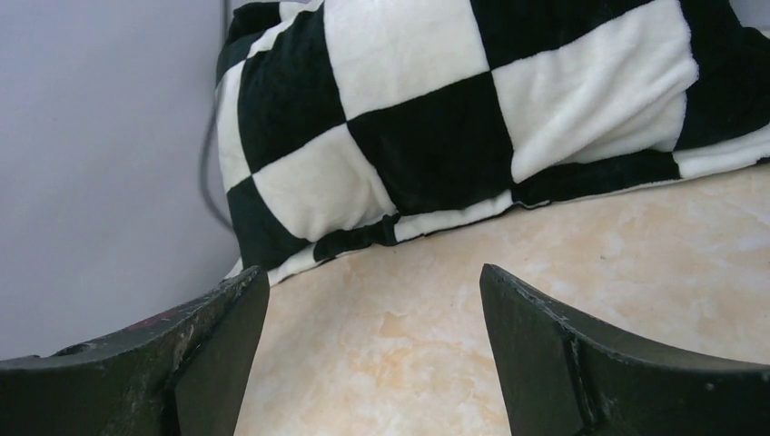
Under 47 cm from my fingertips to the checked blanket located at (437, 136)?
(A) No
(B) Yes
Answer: (B)
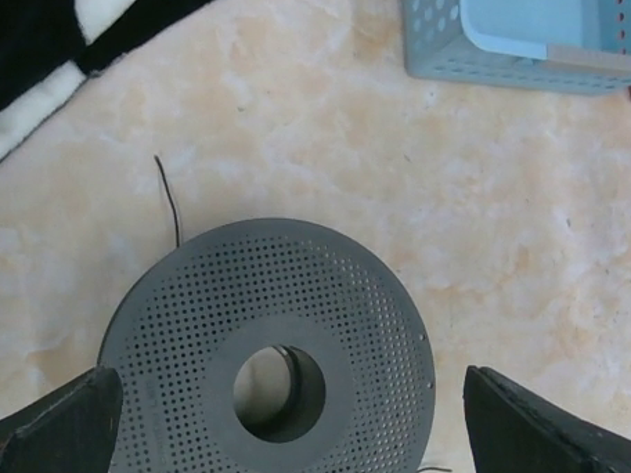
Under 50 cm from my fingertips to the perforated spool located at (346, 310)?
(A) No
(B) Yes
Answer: (B)
